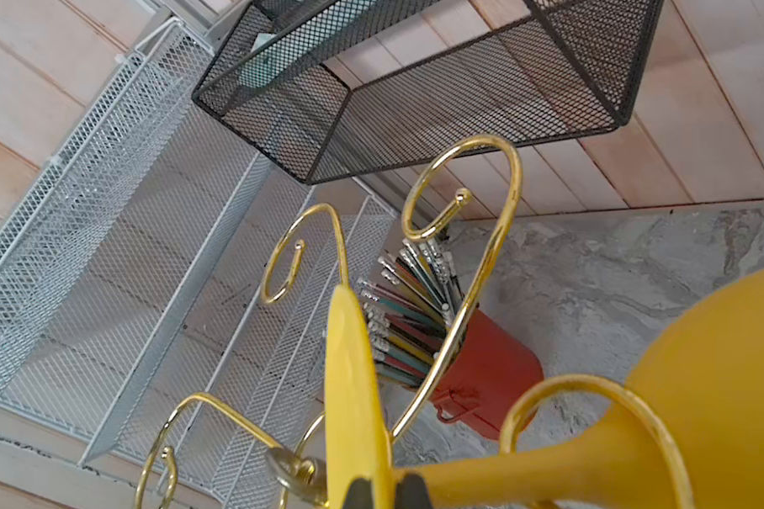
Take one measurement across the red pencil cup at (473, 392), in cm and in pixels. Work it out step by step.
True size ≈ 9.0 cm
Edge pixels: (452, 423), (513, 338)
Apparent size = √((513 - 452)² + (423 - 338)²) = 105 px
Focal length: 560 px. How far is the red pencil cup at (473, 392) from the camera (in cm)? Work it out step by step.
Distance = focal length × true size / apparent size = 560 × 9.0 / 105 = 48.0 cm
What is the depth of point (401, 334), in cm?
47.1
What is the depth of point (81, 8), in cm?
57.4
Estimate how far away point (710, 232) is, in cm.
49.4
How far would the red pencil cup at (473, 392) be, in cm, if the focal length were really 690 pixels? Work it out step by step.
Distance = focal length × true size / apparent size = 690 × 9.0 / 105 = 59.1 cm
